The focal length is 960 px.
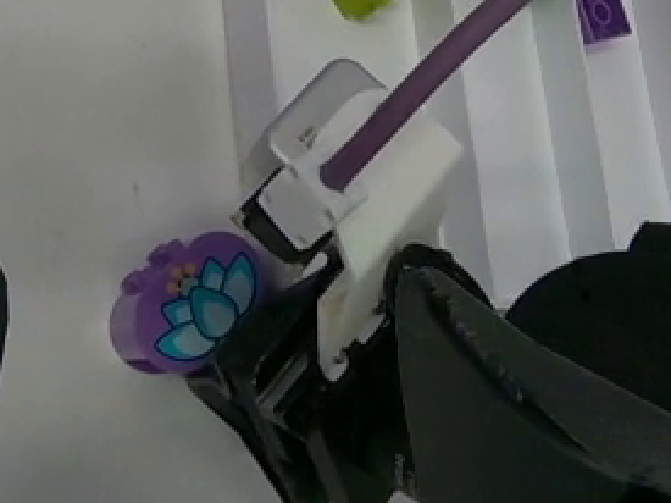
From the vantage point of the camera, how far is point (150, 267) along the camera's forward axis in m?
0.388

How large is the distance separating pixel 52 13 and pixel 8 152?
0.065m

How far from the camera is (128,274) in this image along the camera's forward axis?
39.5 cm

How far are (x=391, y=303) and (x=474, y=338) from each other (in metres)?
0.164

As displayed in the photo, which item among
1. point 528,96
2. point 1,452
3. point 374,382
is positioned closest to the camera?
point 374,382

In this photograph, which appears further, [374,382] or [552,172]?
[552,172]

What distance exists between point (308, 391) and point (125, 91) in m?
0.185

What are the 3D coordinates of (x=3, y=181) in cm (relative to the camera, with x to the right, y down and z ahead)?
(-13.4, -2.8, 37.3)

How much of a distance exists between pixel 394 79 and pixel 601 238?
133 millimetres

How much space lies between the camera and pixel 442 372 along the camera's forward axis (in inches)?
4.73

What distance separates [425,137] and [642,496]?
19.5 cm

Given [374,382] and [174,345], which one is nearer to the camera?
[374,382]

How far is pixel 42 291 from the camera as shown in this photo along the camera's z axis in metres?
0.376

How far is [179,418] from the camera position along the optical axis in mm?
399

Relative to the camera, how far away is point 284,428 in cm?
28.4

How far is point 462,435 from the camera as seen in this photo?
0.111m

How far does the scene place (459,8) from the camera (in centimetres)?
49.9

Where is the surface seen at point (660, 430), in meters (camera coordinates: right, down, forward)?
(0.029, 0.016, 0.090)

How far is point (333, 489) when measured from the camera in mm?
314

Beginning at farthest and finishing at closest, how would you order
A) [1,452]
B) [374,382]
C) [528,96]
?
1. [528,96]
2. [1,452]
3. [374,382]

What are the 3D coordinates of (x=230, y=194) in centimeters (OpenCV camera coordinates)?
(-4.7, -2.6, 42.5)

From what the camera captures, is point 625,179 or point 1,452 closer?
point 1,452

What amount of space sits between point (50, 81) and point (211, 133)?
75mm
